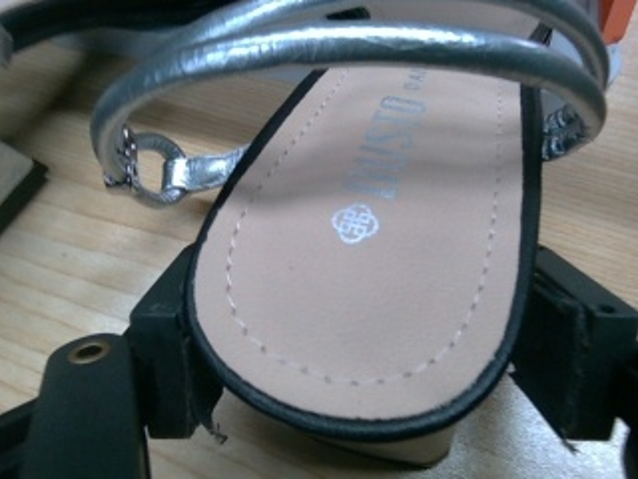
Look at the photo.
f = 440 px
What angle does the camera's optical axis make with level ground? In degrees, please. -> 58
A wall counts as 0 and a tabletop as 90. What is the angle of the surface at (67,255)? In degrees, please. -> 90
